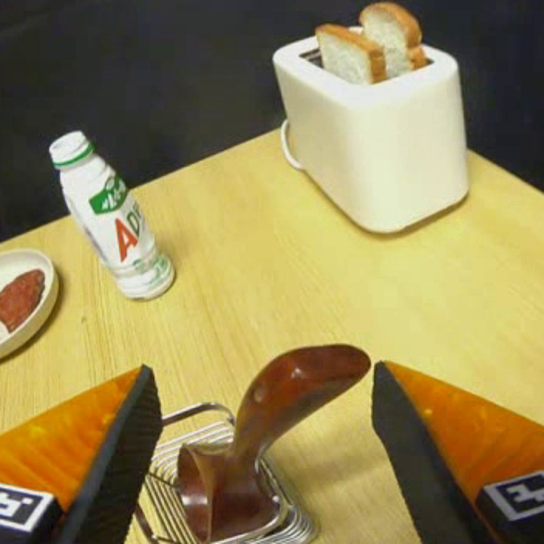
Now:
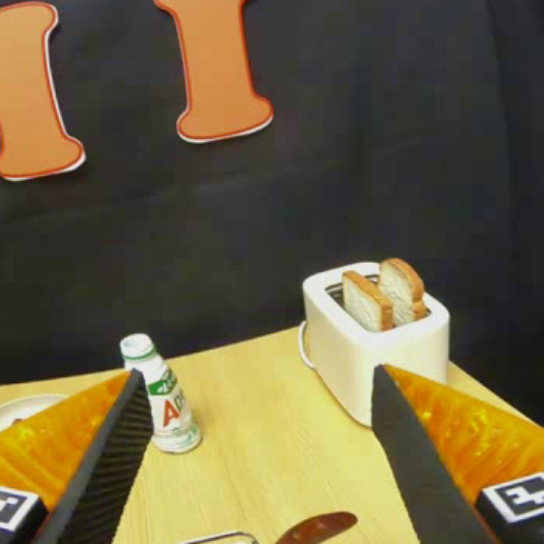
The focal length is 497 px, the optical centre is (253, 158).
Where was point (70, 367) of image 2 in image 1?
[31, 217]
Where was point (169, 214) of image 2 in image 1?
[111, 19]
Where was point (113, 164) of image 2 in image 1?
out of view
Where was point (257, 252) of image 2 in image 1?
[221, 42]
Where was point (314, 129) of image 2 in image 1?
out of view
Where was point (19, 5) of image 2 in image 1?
out of view
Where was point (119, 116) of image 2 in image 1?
out of view
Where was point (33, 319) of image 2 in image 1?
out of view
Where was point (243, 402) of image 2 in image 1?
[221, 222]
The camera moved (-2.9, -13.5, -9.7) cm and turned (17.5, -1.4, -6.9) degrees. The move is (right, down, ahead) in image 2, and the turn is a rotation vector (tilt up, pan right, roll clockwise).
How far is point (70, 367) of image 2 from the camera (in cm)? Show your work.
Same point in image 1: (31, 217)
Lens distortion: too large to triangulate
Depth: about 78.4 cm
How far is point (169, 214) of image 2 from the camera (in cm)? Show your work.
Same point in image 1: (111, 19)
Lens distortion: too large to triangulate
Depth: about 78.3 cm
